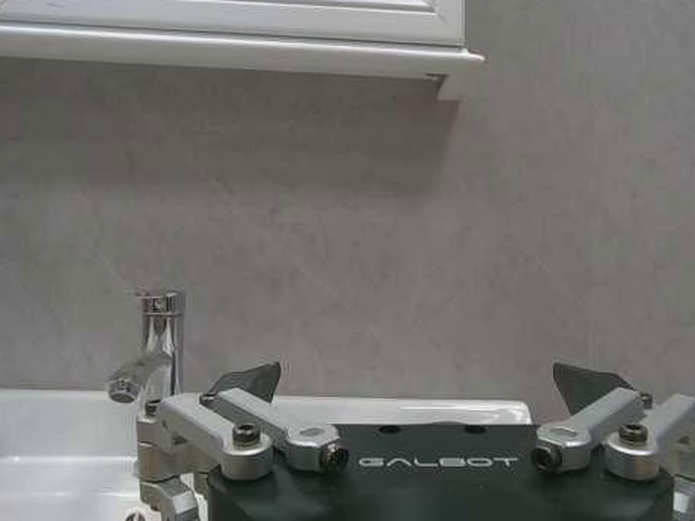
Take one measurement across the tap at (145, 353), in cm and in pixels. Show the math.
Real size ≈ 10.6 cm
Opposite edges: (144, 394), (148, 291)
Apparent size = √((148 − 144)² + (394 − 291)²) = 103 px
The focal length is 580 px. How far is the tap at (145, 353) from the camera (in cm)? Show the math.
Distance = focal length × real size / apparent size = 580 × 10.6 / 103 = 59.7 cm
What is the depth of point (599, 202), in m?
0.708
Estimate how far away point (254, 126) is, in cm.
68.6
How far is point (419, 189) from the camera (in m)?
0.695
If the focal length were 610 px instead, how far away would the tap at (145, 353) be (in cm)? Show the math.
Distance = focal length × real size / apparent size = 610 × 10.6 / 103 = 62.8 cm
